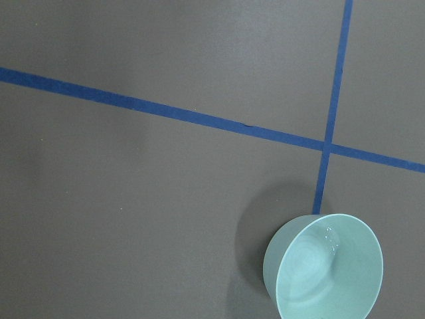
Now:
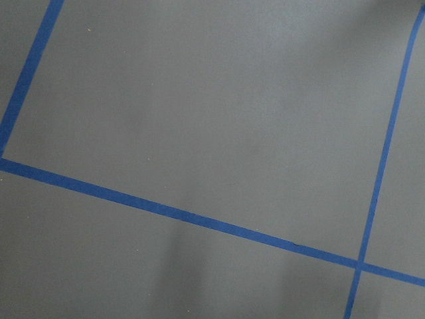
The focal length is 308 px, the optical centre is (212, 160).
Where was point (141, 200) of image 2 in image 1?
[38, 77]
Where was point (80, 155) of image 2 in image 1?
out of view
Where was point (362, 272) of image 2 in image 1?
[330, 154]
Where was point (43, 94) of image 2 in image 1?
out of view
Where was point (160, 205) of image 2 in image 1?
[65, 83]
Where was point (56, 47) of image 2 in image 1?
out of view
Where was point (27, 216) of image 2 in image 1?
out of view
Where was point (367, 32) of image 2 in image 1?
out of view
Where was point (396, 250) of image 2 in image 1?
[369, 128]
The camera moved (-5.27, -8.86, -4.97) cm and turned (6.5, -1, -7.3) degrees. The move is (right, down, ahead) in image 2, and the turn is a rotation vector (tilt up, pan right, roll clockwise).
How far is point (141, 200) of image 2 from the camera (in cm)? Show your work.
Same point in image 1: (38, 77)
Lens distortion: small
With the camera's turn undone = (38, 77) rotated by (-6.5, 1, 7.3) degrees = (59, 94)
Parallax in y = 94 − 200 = -106 px
Pixels from centre = 94 − 160 = -66 px
Depth = (focal length × move down − pixels from centre × move ahead) / parallax = (308 × (-8.86) − (-66) × (-4.97)) / (-106) = (-2728.88 − 328.02) / (-106) = -3056.9 / (-106) = 28.8 cm
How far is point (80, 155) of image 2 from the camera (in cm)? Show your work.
Same point in image 1: out of view, so can't triangulate
Depth ≈ 27.2 cm
